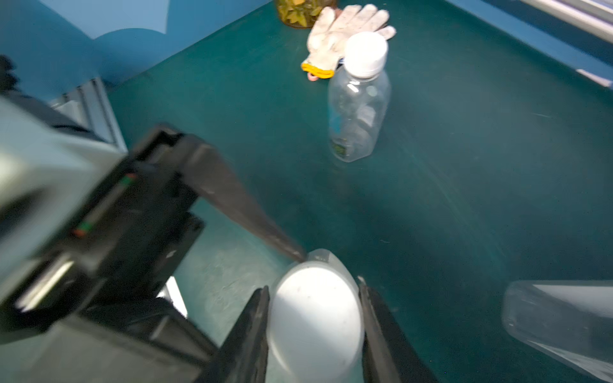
With equal real widths, which would appear wider in the image: the glove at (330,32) or the bottle at (358,86)?
A. the glove
B. the bottle
B
After mirroring the image left-to-right, which would appear higher, the bottle at (358,86) or the round white plastic cap at (316,322)?
A. the bottle
B. the round white plastic cap
A
Treated as a south-up map, would the glove lie to the south of the round white plastic cap at (316,322)?
A. yes
B. no
A
